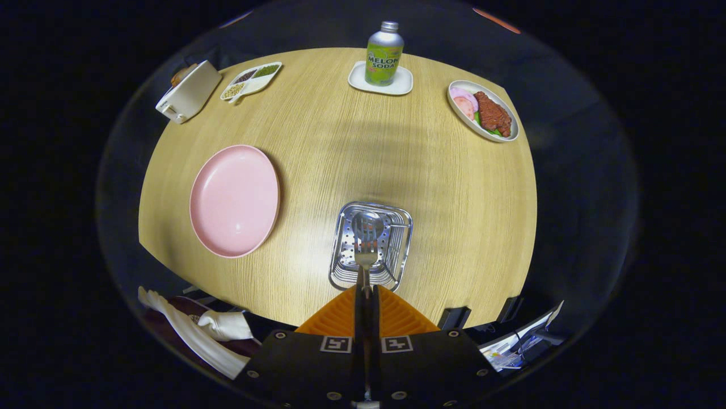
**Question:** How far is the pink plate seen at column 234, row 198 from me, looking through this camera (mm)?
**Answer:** Roughly 252 millimeters

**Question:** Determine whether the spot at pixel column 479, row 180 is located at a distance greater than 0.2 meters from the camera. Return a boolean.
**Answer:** True

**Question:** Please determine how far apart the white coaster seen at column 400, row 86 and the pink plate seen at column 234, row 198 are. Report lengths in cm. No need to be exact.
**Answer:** Roughly 39 centimeters

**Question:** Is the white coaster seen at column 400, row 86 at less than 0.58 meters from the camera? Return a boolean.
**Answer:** True

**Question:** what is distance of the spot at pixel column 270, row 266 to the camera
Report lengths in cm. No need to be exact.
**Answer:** Roughly 25 centimeters

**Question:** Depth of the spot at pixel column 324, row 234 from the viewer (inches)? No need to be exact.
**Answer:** Roughly 10 inches

